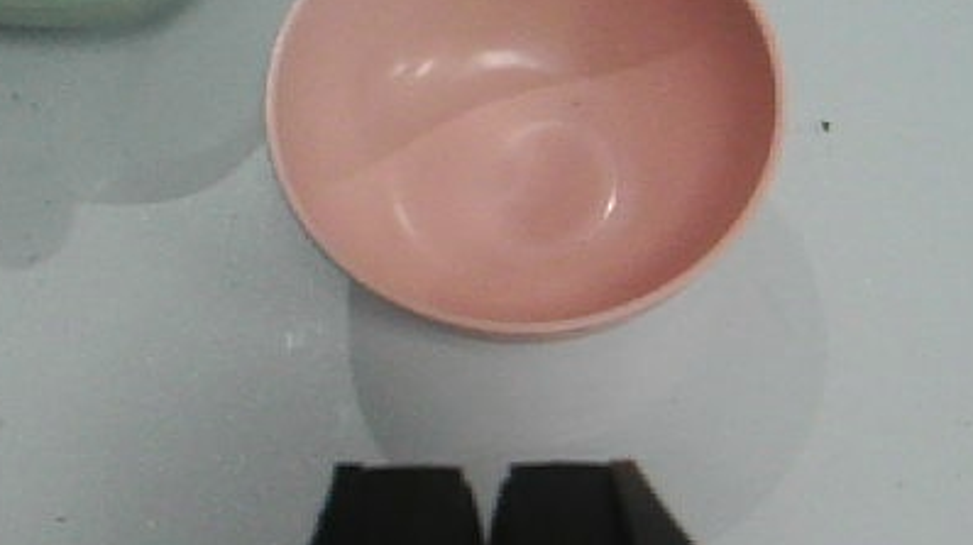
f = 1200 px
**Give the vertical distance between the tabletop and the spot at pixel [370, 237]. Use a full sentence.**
Relative to the tabletop, the height of the spot at pixel [370, 237] is 3.4 cm.

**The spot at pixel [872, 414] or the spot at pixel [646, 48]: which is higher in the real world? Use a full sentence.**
Of the spot at pixel [872, 414] and the spot at pixel [646, 48], the spot at pixel [646, 48] is higher.

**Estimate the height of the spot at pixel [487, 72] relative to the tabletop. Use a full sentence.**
Measured up from the tabletop, the spot at pixel [487, 72] is at 2.4 cm.

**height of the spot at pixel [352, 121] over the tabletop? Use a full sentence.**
Measured up from the tabletop, the spot at pixel [352, 121] is at 3.8 cm.

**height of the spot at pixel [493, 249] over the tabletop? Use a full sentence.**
Measured up from the tabletop, the spot at pixel [493, 249] is at 1.5 cm.

